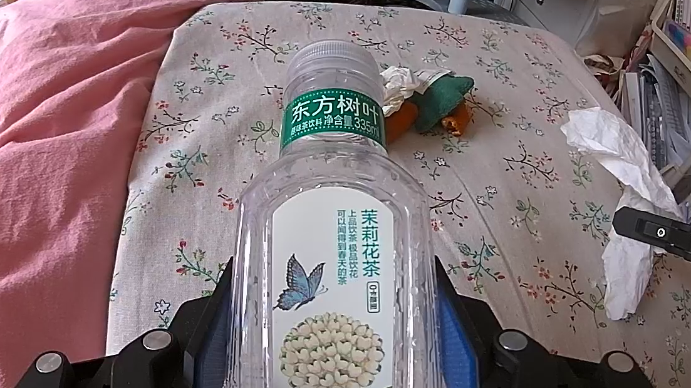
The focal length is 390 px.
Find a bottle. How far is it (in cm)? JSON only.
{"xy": [334, 372], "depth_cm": 8.2}
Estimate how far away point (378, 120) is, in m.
0.126
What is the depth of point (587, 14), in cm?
74.2
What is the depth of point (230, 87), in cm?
32.5
